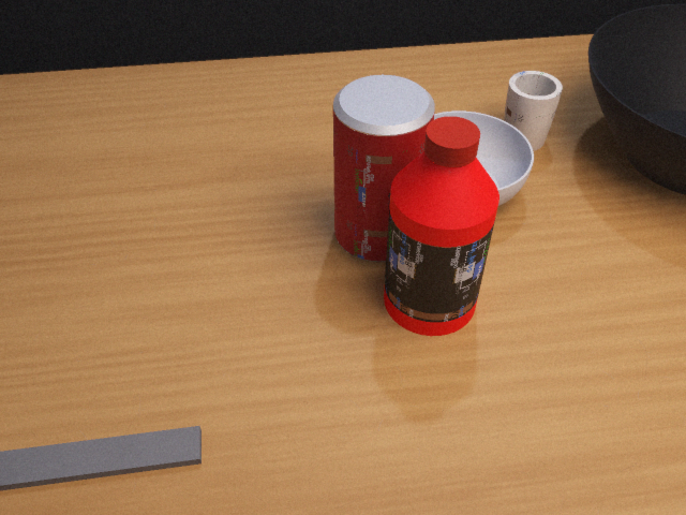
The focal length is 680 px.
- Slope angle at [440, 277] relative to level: 90 deg
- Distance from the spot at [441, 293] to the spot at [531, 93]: 25.8 cm
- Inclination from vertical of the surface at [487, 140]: 27 deg
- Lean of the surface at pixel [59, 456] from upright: 90 deg
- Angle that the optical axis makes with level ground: 46 deg
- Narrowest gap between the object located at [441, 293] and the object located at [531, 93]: 15.8 cm
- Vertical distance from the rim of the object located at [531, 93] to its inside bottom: 4.7 cm
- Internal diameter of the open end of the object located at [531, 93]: 3.4 cm
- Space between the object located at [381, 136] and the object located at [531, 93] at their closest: 12.7 cm
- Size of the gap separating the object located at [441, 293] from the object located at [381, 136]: 0.8 cm
